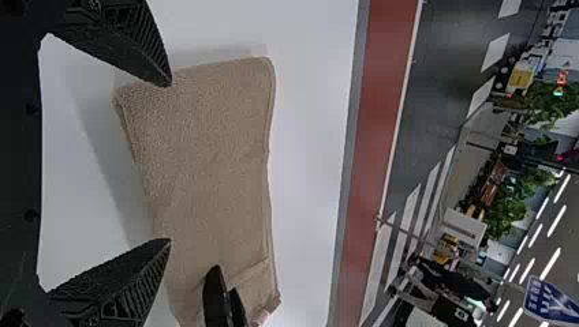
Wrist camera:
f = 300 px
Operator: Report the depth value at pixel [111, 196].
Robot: Approximately 0.282 m.
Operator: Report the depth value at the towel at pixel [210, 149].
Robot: Approximately 0.347 m.
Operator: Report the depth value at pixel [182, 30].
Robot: Approximately 0.281 m.
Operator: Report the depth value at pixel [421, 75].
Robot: Approximately 3.152 m.
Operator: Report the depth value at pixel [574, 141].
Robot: Approximately 8.241 m.
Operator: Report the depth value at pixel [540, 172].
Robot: Approximately 9.114 m.
